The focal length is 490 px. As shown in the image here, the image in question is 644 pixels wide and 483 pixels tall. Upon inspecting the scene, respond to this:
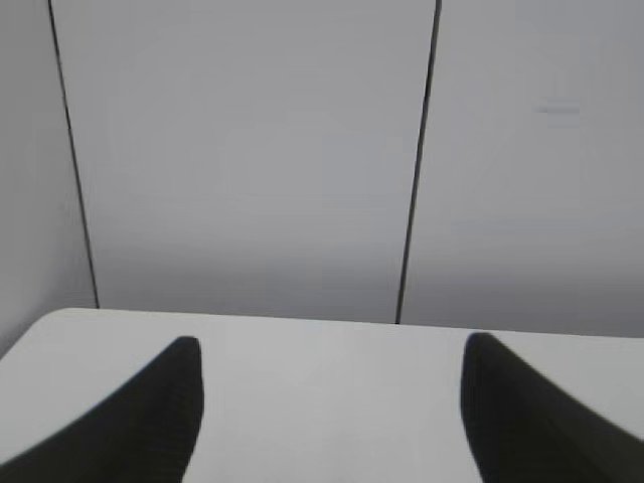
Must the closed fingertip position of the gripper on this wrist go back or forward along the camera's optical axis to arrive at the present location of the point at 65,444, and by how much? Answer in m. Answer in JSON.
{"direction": "back", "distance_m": 0.044}

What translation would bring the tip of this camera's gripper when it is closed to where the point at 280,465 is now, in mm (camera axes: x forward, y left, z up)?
(241, 33, -139)

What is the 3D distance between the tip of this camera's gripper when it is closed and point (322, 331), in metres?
0.392

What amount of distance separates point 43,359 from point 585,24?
594mm

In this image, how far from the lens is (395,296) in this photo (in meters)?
0.614

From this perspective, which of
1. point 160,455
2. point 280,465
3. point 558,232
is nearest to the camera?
point 160,455

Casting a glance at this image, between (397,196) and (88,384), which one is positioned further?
(397,196)

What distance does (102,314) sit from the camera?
1.686ft

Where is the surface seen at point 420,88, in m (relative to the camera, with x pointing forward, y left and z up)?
(0.508, -0.100, 0.140)

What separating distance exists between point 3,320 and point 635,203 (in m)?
0.673

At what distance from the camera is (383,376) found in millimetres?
449

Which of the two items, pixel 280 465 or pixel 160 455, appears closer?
pixel 160 455

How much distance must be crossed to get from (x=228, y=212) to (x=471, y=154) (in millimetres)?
279

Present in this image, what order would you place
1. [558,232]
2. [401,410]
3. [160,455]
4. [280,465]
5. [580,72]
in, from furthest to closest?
[558,232] → [580,72] → [401,410] → [280,465] → [160,455]

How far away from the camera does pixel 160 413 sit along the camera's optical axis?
9.3 cm

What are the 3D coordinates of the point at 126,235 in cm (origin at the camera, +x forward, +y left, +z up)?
(59.3, 23.3, -1.3)

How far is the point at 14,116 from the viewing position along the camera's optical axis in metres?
0.471

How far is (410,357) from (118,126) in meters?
0.389

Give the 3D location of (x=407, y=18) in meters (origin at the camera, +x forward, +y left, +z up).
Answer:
(0.481, -0.082, 0.199)

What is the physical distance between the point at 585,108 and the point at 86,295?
608 mm

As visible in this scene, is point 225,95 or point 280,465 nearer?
point 280,465

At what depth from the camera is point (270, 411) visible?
1.335 ft

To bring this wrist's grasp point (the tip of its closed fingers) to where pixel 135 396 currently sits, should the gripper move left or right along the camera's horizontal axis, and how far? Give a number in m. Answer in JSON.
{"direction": "left", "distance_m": 0.036}

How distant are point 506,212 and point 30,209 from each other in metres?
0.509

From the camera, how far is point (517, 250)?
22.87 inches

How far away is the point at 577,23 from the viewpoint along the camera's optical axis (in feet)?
1.571

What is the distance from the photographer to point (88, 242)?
0.604 m
